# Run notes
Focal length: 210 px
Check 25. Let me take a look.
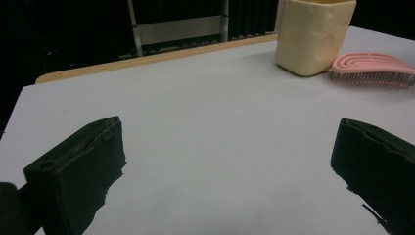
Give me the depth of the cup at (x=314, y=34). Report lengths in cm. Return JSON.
{"value_cm": 30.8}
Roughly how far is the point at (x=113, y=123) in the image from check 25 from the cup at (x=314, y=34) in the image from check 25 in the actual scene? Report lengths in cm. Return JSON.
{"value_cm": 32.1}
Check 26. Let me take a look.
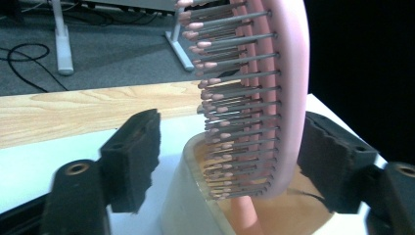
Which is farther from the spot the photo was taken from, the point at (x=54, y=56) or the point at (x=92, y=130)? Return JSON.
{"value": "point at (x=54, y=56)"}
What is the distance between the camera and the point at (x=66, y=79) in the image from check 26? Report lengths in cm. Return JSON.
{"value_cm": 112.0}
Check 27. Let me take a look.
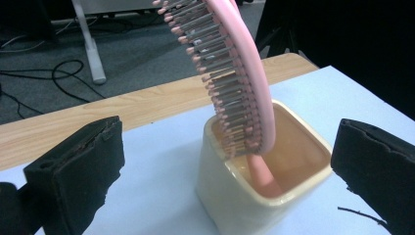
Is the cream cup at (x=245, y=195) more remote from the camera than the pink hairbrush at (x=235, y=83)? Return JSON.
{"value": true}
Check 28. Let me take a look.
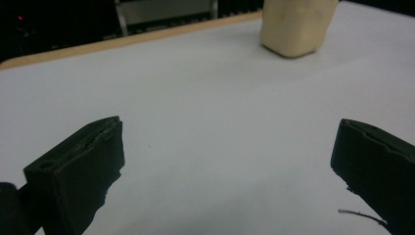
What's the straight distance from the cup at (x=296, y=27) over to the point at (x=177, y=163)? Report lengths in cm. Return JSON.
{"value_cm": 25.0}
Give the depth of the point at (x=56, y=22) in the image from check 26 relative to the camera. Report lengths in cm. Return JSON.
{"value_cm": 123.6}
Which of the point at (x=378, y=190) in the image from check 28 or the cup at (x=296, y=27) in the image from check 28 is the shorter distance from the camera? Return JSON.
{"value": "point at (x=378, y=190) in the image from check 28"}
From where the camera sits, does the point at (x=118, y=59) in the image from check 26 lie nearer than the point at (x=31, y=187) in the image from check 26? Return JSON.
{"value": false}
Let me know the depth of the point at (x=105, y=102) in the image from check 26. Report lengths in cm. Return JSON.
{"value_cm": 29.9}
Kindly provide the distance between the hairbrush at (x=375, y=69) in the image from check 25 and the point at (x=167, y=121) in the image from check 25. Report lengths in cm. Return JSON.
{"value_cm": 30.5}
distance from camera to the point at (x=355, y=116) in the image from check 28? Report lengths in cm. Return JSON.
{"value_cm": 23.2}
